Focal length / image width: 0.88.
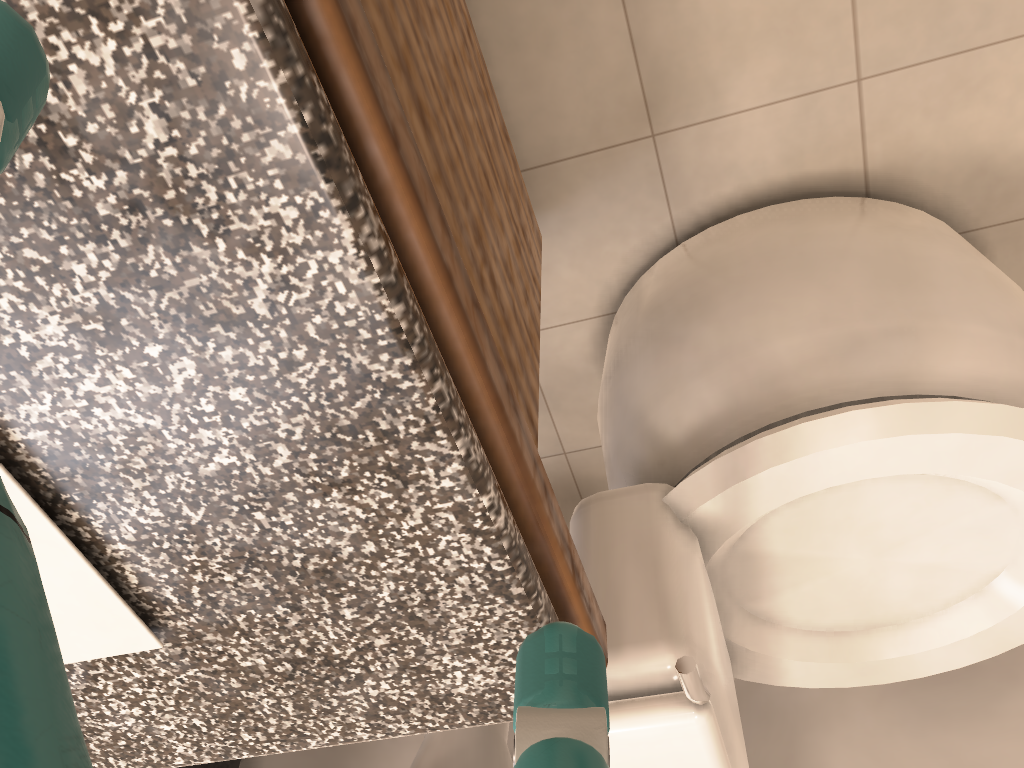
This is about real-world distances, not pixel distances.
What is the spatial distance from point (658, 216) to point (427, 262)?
0.950 meters

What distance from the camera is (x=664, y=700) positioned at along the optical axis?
91.1 cm

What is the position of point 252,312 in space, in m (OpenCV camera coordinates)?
(-0.158, -0.043, 0.552)

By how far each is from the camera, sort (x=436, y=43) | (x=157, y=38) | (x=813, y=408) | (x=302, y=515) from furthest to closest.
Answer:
(x=813, y=408)
(x=436, y=43)
(x=302, y=515)
(x=157, y=38)

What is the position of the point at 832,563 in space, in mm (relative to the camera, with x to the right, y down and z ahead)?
(413, 231, 1171)

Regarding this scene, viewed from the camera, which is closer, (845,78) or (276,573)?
(276,573)

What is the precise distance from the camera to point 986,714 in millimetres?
1660

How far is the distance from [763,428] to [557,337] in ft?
1.870

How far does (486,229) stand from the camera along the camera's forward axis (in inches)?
40.27

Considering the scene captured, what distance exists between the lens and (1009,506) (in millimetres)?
1095

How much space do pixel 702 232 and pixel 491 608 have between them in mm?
883

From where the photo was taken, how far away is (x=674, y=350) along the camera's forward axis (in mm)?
1253

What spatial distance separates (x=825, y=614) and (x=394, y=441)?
2.782ft

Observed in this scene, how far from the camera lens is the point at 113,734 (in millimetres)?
867

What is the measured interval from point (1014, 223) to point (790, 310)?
537mm

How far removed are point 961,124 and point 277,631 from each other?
1.198 meters

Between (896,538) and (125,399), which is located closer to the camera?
(125,399)

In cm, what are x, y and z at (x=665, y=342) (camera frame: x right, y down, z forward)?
(21.6, -5.8, 127.9)

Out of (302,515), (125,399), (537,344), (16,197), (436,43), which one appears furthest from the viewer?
(537,344)

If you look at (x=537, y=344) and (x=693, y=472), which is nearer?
(x=693, y=472)

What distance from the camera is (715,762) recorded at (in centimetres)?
93.9

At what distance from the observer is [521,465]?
0.685 metres

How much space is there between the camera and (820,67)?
1.300 meters
